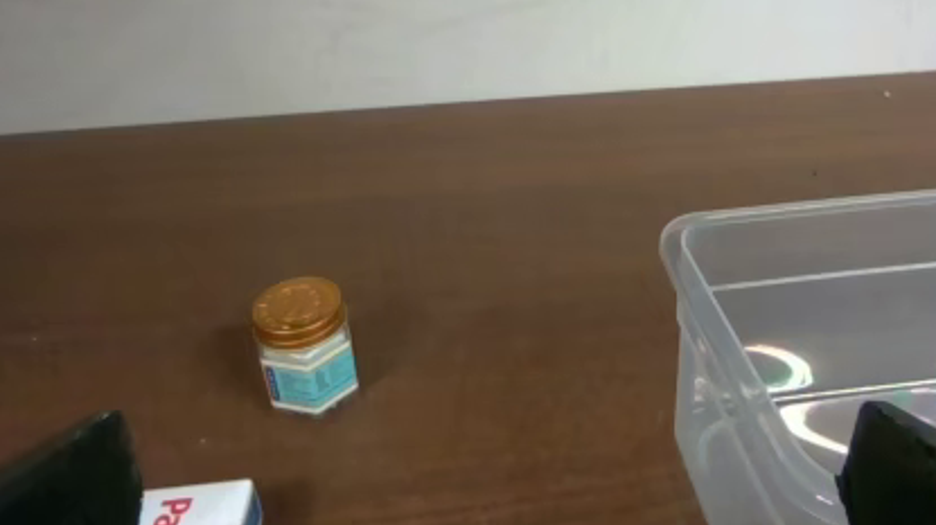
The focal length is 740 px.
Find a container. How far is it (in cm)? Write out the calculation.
Position in the image: (298, 312)
Edges: (293, 281), (315, 414)
Apparent span = sqrt((315 - 293)^2 + (414 - 281)^2) = 135 px
Physical span ≈ 5.9 cm
Distance = focal length * physical span / apparent span = 740 * 5.9 / 135 = 32.3 cm
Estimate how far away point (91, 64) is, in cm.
58.6
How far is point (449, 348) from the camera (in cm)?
36.2
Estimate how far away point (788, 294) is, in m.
0.290
